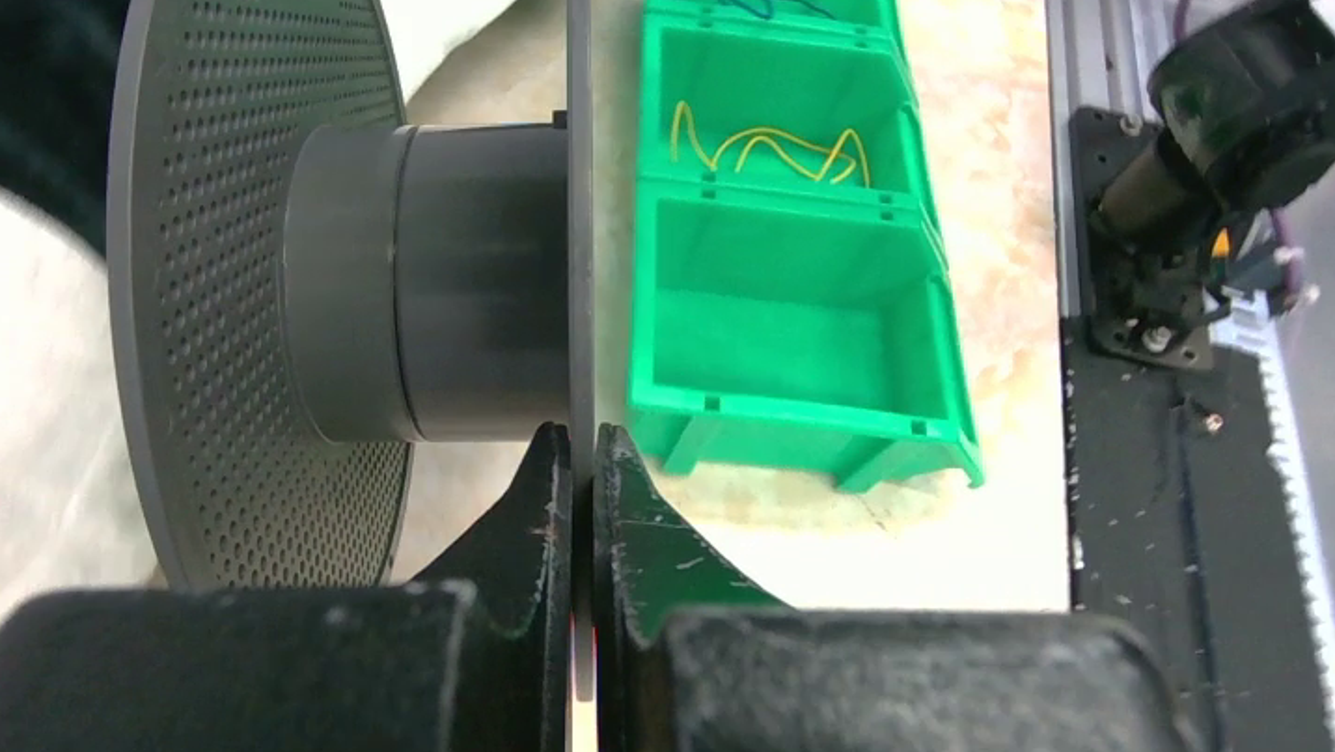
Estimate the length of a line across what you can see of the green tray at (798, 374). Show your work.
True size ~ 13.2 cm
Edges: (803, 469), (816, 198)
Size in the image = sqrt((816 - 803)**2 + (469 - 198)**2) = 271 px
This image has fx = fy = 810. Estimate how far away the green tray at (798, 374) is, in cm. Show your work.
Depth = focal length * true size / size in the image = 810 * 13.2 / 271 = 39.5 cm
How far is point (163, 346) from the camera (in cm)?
12.2
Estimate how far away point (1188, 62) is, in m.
0.41
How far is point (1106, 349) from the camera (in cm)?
45.5
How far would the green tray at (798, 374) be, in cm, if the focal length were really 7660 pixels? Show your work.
Depth = focal length * true size / size in the image = 7660 * 13.2 / 271 = 373.1 cm
